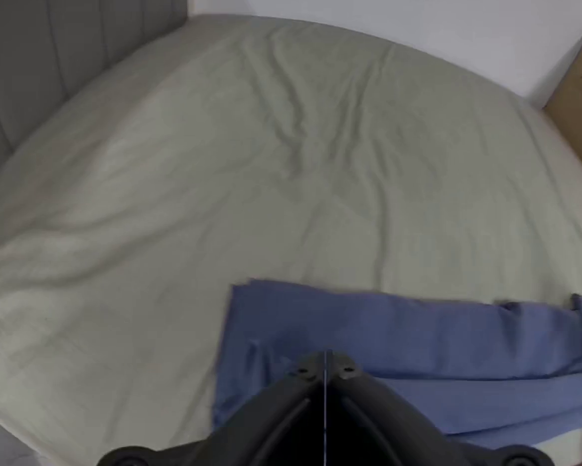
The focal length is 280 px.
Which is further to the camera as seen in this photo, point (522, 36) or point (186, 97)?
point (522, 36)

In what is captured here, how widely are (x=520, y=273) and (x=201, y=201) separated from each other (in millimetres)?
413

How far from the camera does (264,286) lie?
25.0 cm

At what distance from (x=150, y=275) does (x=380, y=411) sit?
0.780ft

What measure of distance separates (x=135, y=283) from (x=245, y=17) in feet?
3.066

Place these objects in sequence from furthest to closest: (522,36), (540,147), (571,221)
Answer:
1. (522,36)
2. (540,147)
3. (571,221)

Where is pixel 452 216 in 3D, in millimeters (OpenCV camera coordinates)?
(214, -23, 335)

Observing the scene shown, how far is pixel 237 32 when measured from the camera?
0.657m

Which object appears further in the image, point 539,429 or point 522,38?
point 522,38

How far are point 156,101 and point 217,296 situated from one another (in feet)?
1.182

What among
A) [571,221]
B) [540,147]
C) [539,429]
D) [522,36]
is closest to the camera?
[539,429]

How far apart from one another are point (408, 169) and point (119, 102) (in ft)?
1.615

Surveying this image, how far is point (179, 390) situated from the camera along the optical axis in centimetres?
19.2

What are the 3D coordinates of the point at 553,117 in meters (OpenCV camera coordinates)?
(1.081, -0.502, 0.771)

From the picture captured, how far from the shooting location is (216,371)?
20.5cm

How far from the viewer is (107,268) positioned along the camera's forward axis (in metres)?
0.240

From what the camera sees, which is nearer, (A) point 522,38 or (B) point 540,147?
(B) point 540,147

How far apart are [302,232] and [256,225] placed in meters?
0.047

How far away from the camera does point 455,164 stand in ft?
1.327

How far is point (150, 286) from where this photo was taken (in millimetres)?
238

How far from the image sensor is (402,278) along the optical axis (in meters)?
0.273

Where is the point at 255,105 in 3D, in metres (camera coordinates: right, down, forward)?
(-0.060, -0.201, 0.421)

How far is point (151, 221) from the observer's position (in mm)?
278
